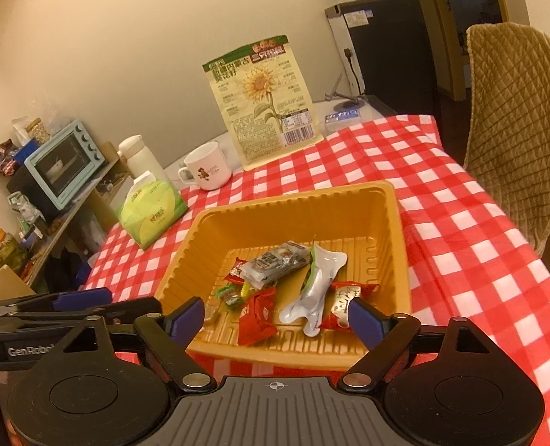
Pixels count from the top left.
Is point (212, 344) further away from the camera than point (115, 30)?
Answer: No
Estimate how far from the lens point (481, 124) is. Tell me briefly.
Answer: The camera is 616 mm from point (481, 124).
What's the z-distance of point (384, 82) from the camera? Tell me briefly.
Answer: Close to 806 mm.
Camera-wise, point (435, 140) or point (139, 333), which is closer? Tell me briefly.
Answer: It looks like point (139, 333) is nearer.
